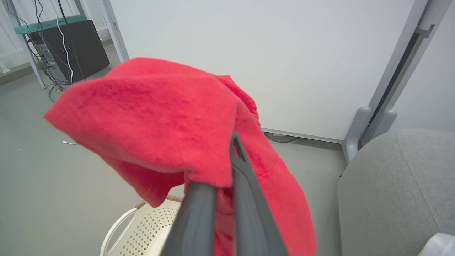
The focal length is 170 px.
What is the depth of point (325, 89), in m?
0.590
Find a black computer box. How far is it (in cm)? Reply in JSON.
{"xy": [84, 47], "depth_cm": 162.7}
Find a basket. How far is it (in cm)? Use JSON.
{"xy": [141, 240], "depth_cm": 45.8}
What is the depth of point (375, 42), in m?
0.465
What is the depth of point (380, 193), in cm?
29.1
